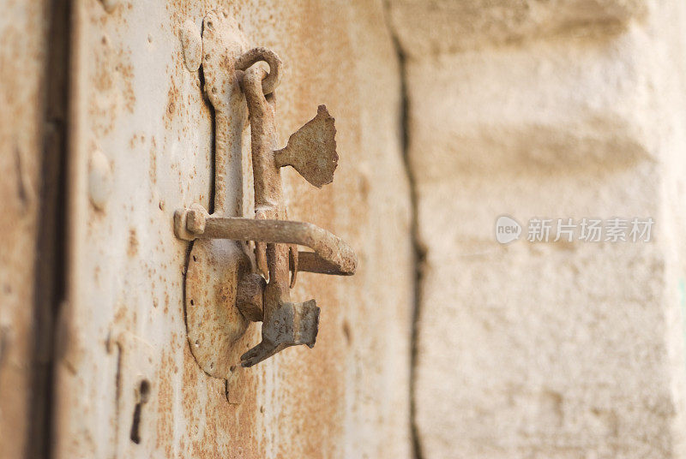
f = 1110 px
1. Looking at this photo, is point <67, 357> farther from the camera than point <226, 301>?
No.
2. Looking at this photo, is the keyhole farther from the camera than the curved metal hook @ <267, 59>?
No.
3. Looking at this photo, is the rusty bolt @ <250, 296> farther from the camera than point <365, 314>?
No.
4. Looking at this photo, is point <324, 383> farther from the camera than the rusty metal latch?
Yes.
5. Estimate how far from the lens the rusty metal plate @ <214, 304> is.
Around 645 millimetres.
